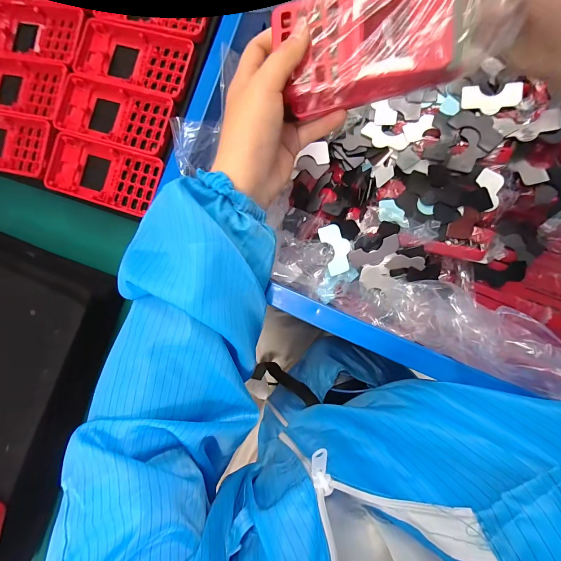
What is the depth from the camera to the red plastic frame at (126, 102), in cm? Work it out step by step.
Edges: (62, 99), (169, 129)
Actual size across the view ≈ 11.8 cm
Size in the image = sqrt((169 - 62)^2 + (129 - 99)^2) = 111 px
Focal length ≈ 290 px
Depth = focal length * actual size / size in the image = 290 * 11.8 / 111 = 30.8 cm
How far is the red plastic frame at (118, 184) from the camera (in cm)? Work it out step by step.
Edges: (50, 156), (157, 189)
Actual size across the view ≈ 11.8 cm
Size in the image = sqrt((157 - 50)^2 + (189 - 156)^2) = 112 px
Depth = focal length * actual size / size in the image = 290 * 11.8 / 112 = 30.6 cm
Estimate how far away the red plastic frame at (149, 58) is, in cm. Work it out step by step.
Edges: (81, 40), (191, 72)
Actual size across the view ≈ 12.2 cm
Size in the image = sqrt((191 - 81)^2 + (72 - 40)^2) = 115 px
Depth = focal length * actual size / size in the image = 290 * 12.2 / 115 = 30.8 cm
